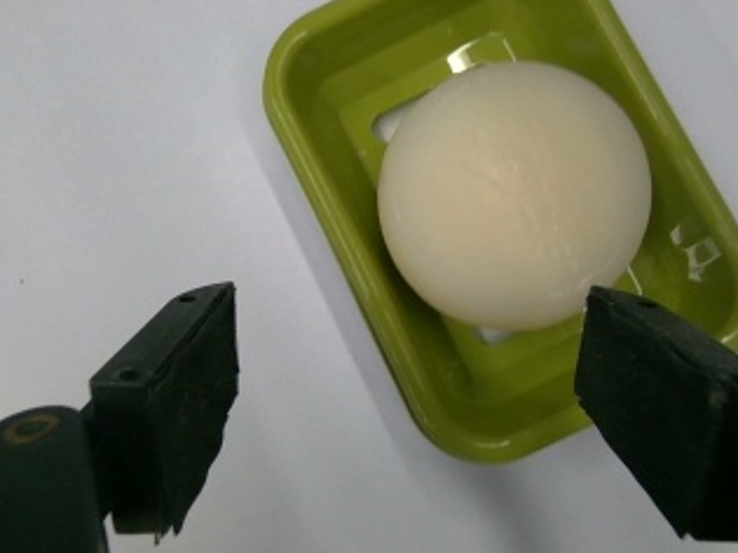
Prompt: If you measured straight from the spot at pixel (x=563, y=483) to the round cream soap at (x=511, y=193) with a ruler, what would you get? (in cm) Tell me briefly.
Response: 9.4 cm

Prompt: Depth to the round cream soap at (x=511, y=193), please. (in cm) Answer in a sentence.
Response: The camera is 12.0 cm from the round cream soap at (x=511, y=193).

Prompt: Is the spot at pixel (x=699, y=514) in front of the spot at pixel (x=209, y=533), as seen from the camera? True or false?
Response: True

Prompt: Estimate the distance between the camera and the green dish at (x=331, y=172). (in cm) Tell me briefly.
Response: Maybe 13.8 cm.

Prompt: Give the depth of the spot at pixel (x=331, y=371) relative to the camera. (in cm) Tell me briefly.
Response: 16.3 cm, roughly.

Prompt: Please tell me the depth of the spot at pixel (x=563, y=483) as seen from the camera. (in cm) Tell me briefly.
Response: Its depth is about 15.7 cm.

Prompt: How far is the spot at pixel (x=460, y=228) from me, looking through this camera? (in cm) Tell me briefly.
Response: 12.1 cm.

Prompt: Estimate the true distance between the green dish at (x=331, y=172) and the spot at pixel (x=699, y=514). (in cm) Tell me briefly.
Response: Estimated: 10.7 cm.

